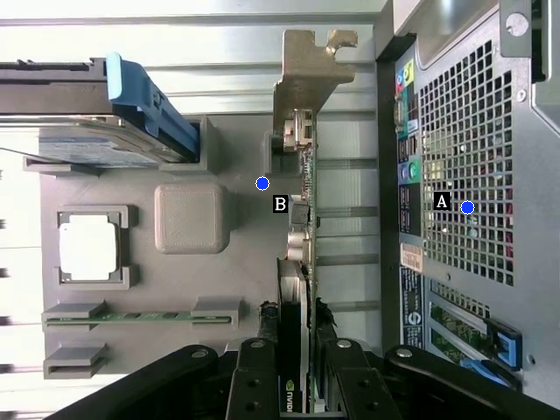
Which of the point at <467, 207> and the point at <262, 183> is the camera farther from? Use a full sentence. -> In this photo, of the point at <467, 207> and the point at <262, 183>, the more distant one is the point at <262, 183>.
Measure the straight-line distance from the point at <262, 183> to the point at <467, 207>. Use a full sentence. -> The 3D distance between the point at <262, 183> and the point at <467, 207> comes to 15.1 centimetres.
